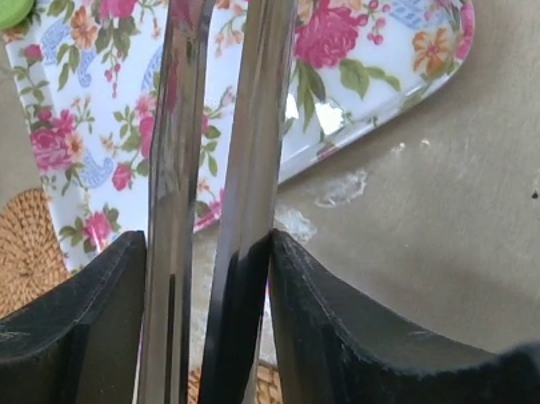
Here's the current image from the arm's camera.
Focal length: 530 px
Operator: Looking down from my wrist, is the floral tray at x=386, y=12 off to my left? True or false?
Robot: False
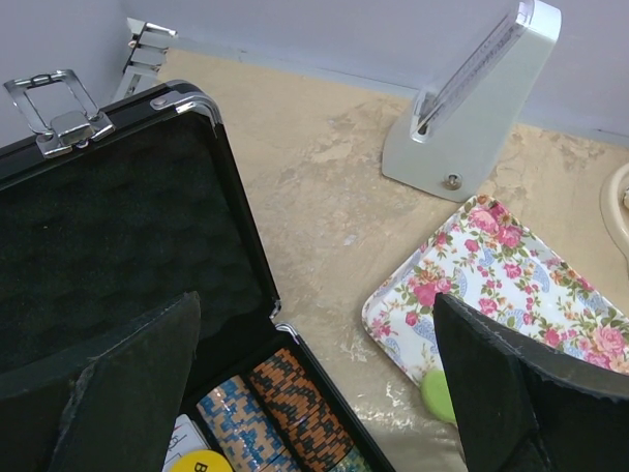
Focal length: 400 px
Operator: Looking down from my wrist, is the floral tray at x=483, y=258 off to my left? True or false?
Robot: False
